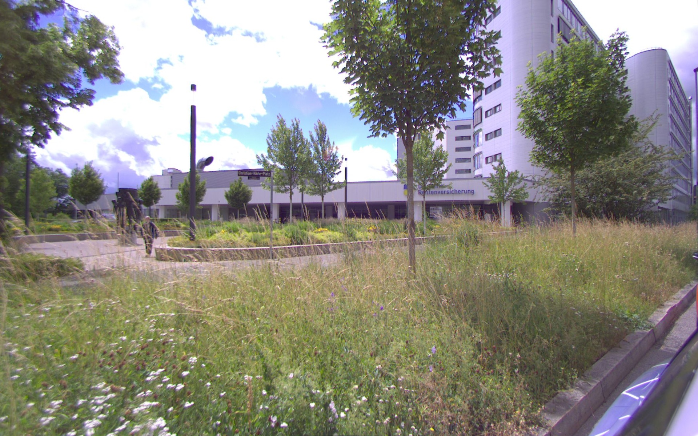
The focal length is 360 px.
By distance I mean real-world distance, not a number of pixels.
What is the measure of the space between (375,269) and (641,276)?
4.85 meters

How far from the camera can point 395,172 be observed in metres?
21.5

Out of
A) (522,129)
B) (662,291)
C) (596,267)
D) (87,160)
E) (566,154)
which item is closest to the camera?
(662,291)

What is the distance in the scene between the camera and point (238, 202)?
42.1 metres

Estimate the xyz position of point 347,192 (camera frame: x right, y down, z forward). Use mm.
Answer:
(318, -2642, 45592)

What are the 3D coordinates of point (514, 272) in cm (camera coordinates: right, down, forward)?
(308, 102, 653)

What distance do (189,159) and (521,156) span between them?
4302 centimetres

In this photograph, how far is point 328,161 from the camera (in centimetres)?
2308

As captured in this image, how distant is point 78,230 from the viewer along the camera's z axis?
85.2ft

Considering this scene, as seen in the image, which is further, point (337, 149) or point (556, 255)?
point (337, 149)

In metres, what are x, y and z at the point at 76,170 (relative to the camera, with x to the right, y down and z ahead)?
(-22.82, -3.52, 30.77)

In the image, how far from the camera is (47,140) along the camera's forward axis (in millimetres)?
11229

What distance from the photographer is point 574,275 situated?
6.24 m

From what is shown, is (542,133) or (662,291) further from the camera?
(542,133)

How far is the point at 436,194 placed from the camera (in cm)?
4218

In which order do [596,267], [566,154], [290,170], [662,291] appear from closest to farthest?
[662,291] < [596,267] < [566,154] < [290,170]

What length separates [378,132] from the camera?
6.36m

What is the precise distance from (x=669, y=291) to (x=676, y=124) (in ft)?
283

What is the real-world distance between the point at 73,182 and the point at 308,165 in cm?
2321

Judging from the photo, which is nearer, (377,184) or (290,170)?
(290,170)

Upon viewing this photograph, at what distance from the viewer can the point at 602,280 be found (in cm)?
616

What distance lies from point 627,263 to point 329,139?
18.5 meters

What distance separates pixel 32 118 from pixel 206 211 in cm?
4840
